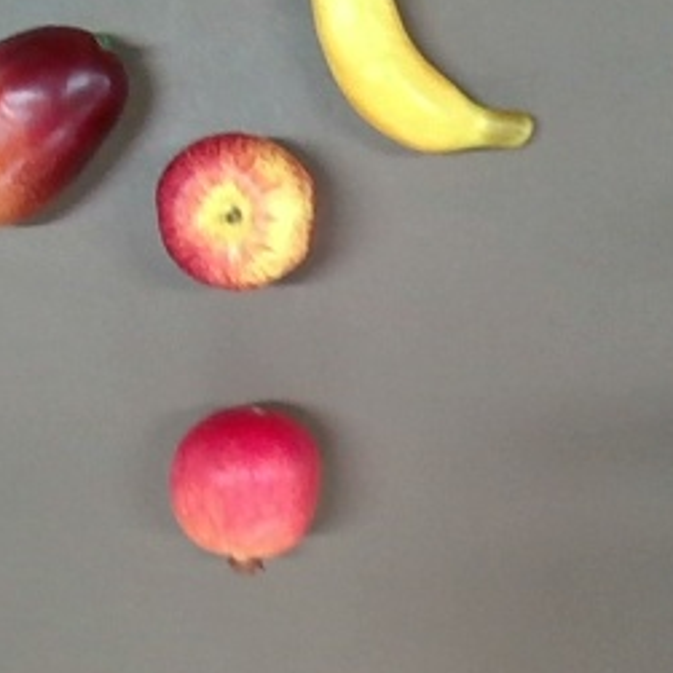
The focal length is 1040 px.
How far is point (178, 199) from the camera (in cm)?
47.8
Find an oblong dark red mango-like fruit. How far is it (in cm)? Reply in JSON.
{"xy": [41, 100], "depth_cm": 47.9}
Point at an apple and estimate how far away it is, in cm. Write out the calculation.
Pixel: (237, 199)
Endpoints: (235, 132), (235, 288)
Size in the image = 288 - 132 = 156 px
Actual size ≈ 7.0 cm
Depth = focal length · actual size / size in the image = 1040 · 7.0 / 156 = 46.7 cm
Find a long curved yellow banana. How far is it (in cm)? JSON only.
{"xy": [387, 79], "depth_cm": 47.8}
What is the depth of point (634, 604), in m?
0.58
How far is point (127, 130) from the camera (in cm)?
53.2
